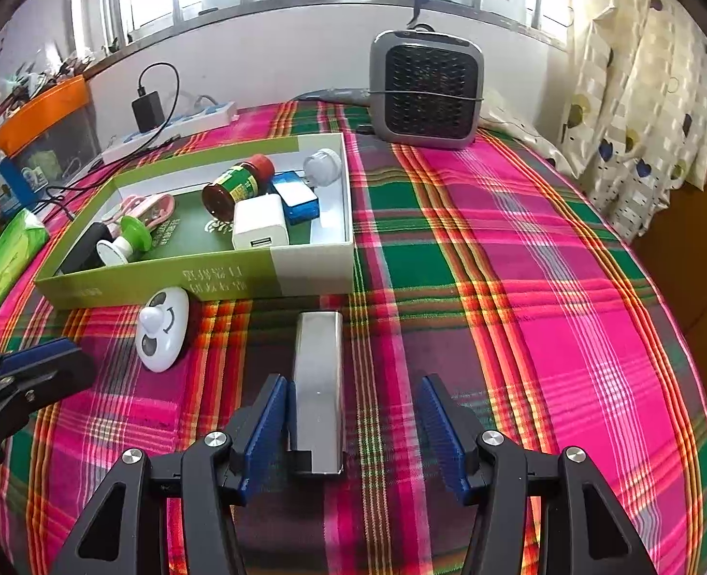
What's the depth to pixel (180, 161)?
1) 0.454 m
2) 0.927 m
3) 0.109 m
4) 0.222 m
4)
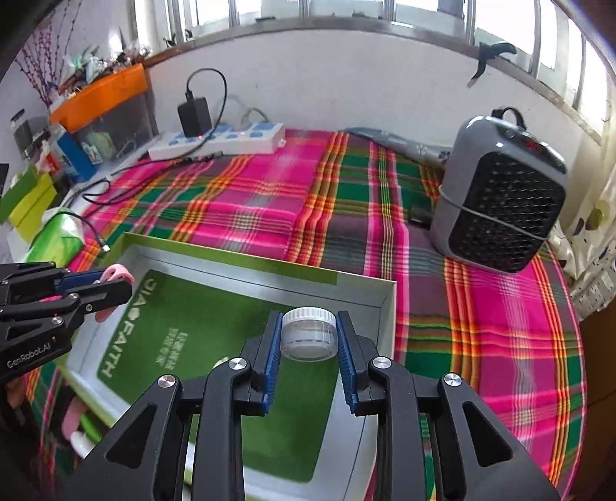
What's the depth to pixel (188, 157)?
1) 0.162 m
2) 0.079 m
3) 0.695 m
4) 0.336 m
4)
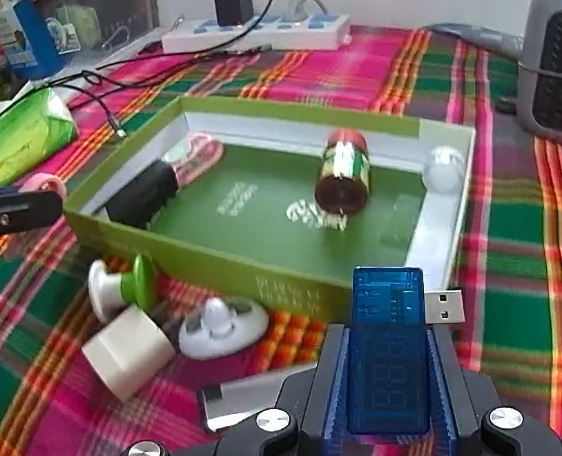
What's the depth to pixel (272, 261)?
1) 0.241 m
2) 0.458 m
1)
